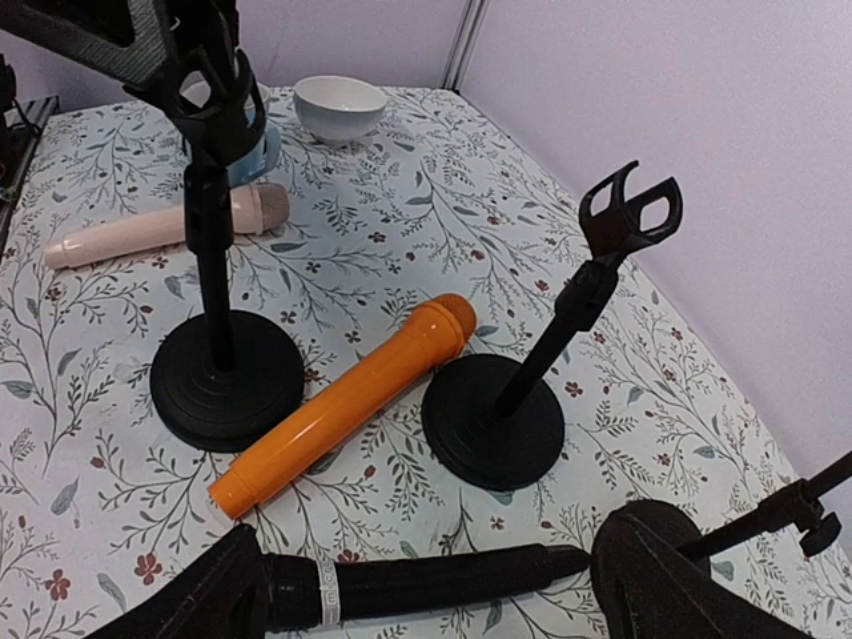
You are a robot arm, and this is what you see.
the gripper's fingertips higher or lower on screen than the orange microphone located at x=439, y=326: lower
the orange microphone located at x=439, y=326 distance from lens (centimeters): 32.7
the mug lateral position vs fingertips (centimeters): left: 14.9
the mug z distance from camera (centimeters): 37.2
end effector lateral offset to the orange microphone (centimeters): right: 0.9
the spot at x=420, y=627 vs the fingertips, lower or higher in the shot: lower
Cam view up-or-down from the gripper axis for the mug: up
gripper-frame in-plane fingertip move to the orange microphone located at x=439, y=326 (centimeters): right: 0.9 and down: 5.9
